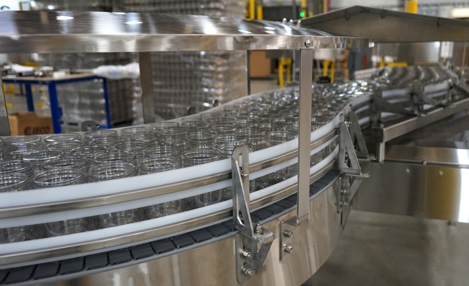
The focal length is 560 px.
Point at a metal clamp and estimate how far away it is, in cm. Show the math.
Position in the image: (245, 222)
Edges: (237, 147), (250, 277)
Apparent size = √((250 - 237)² + (277 - 147)²) = 131 px
Real size ≈ 28.5 cm
Depth = focal length × real size / apparent size = 560 × 28.5 / 131 = 121.8 cm
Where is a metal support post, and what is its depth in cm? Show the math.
Position in the image: (304, 132)
Edges: (301, 219), (306, 43)
Apparent size = √((306 - 301)² + (219 - 43)²) = 176 px
Real size ≈ 38.7 cm
Depth = focal length × real size / apparent size = 560 × 38.7 / 176 = 123.1 cm
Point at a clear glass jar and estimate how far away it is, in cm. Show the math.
Position in the image: (199, 160)
Edges: (198, 148), (204, 206)
Apparent size = √((204 - 198)² + (206 - 148)²) = 58 px
Real size ≈ 13.6 cm
Depth = focal length × real size / apparent size = 560 × 13.6 / 58 = 131.3 cm
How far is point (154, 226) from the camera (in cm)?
117.1
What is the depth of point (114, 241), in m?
1.137
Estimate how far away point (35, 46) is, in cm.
91.2
